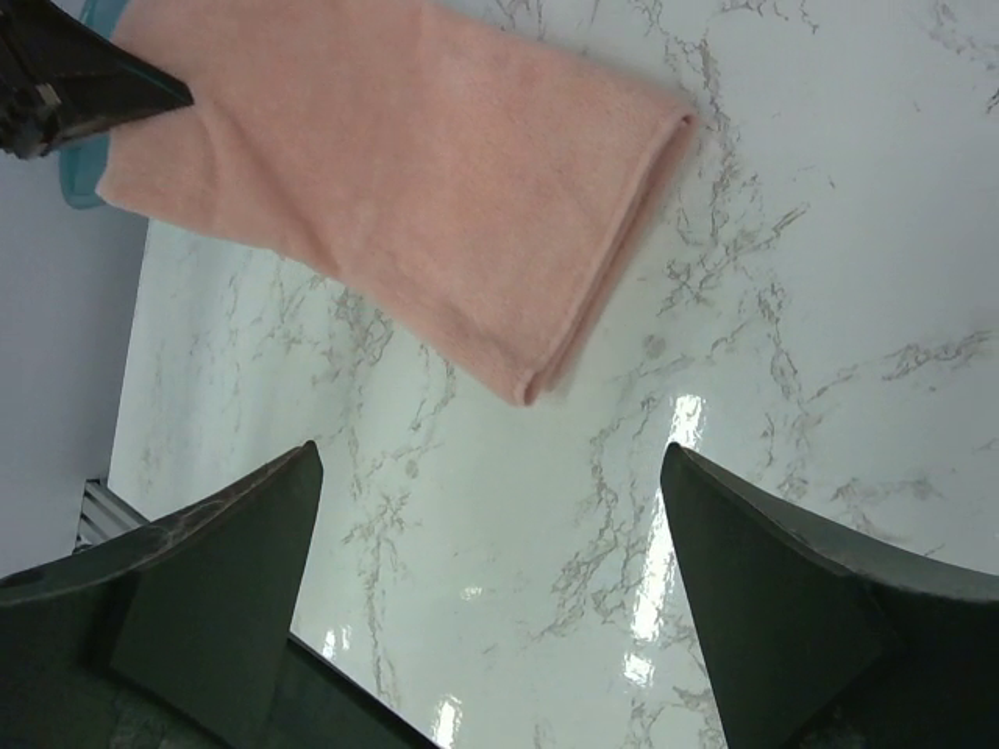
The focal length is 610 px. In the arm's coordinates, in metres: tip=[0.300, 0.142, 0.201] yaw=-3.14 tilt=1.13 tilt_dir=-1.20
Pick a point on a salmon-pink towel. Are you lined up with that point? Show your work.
Salmon-pink towel: at (456, 167)
Spot straight below the gripper: (726, 459)
Error right in the picture ≈ -0.146 m
Error up in the picture ≈ 0.184 m
Picture right, in the arm's axes = (cos(yaw), sin(yaw)) = (cos(-3.14), sin(-3.14)) = (-1.000, -0.002)
Picture up, in the arm's axes = (-sin(yaw), cos(yaw)) = (0.002, -1.000)
Move = error right · picture right + error up · picture up = -0.146 · (-1.000, -0.002) + 0.184 · (0.002, -1.000) = (0.146, -0.184) m
New position = tip + move = (0.300, 0.142) + (0.146, -0.184) = (0.446, -0.042) m
Length of the move = √(0.146² + (-0.184)²) = 0.235 m
Lined up (within 0.02 m)? 0.235 ≥ 0.02, so no
